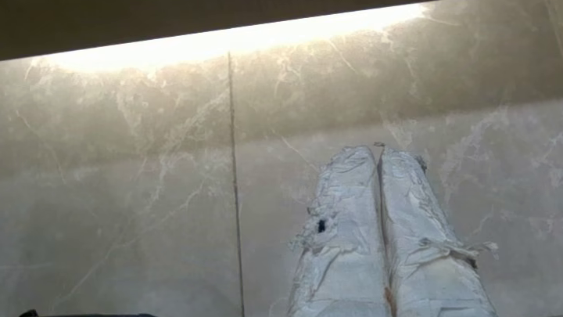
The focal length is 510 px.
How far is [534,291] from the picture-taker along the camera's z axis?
0.65 m

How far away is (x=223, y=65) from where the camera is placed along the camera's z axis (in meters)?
0.87

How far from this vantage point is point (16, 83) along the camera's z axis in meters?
0.92

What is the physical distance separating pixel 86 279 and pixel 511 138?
0.68 metres

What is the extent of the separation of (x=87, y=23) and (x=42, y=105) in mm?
320

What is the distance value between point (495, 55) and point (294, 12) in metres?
0.38

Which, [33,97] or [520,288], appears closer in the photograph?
[520,288]

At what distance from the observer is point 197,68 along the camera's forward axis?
2.868 ft

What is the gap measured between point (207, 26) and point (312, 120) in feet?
0.75

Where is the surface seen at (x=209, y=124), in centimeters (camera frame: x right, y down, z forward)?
(-11.5, -5.2, 82.9)

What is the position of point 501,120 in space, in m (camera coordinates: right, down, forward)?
(0.347, -0.060, 0.761)

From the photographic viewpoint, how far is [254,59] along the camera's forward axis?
0.86 meters

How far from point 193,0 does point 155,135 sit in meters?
0.29

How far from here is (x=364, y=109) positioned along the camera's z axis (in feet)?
2.61

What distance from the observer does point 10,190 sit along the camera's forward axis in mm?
842

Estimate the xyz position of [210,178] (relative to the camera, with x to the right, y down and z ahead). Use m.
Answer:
(-0.108, 0.033, 0.792)

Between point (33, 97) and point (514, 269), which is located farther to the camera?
point (33, 97)

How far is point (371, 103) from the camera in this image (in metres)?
0.80

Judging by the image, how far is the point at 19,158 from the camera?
863 millimetres

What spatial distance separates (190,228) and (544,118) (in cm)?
57.6
